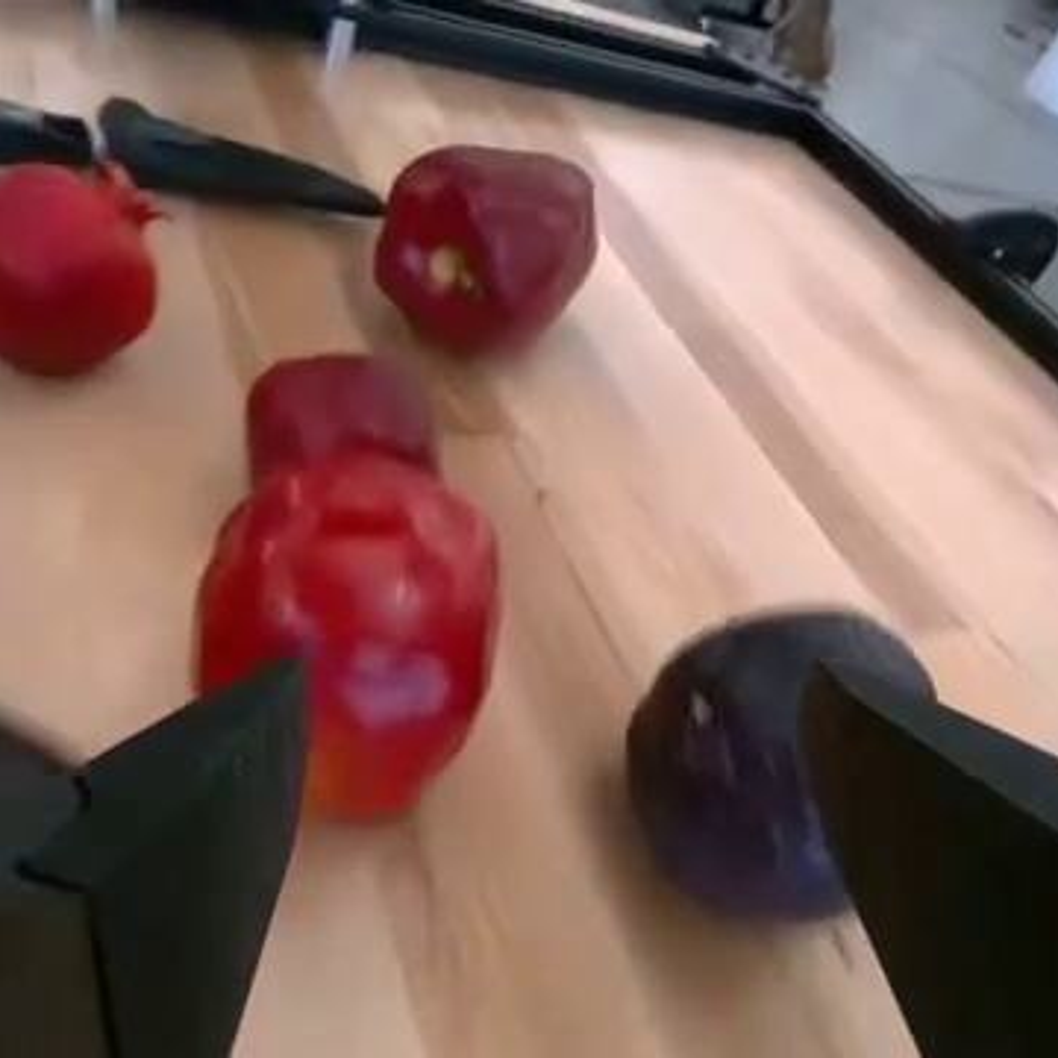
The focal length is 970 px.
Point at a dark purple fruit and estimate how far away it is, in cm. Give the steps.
Pixel: (712, 747)
Opposite edges: (703, 904), (819, 612)
Size in pixels = sqrt((819 - 703)**2 + (904 - 612)**2) = 314 px
True size ~ 5.8 cm
Depth = focal length * true size / size in pixels = 970 * 5.8 / 314 = 17.9 cm
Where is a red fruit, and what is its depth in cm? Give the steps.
Pixel: (51, 277)
Opposite edges: (52, 166), (52, 374)
Size in pixels = 374 - 166 = 208 px
True size ~ 4.8 cm
Depth = focal length * true size / size in pixels = 970 * 4.8 / 208 = 22.4 cm
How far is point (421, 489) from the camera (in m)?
0.170
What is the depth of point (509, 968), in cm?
17.1
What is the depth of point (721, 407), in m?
0.339
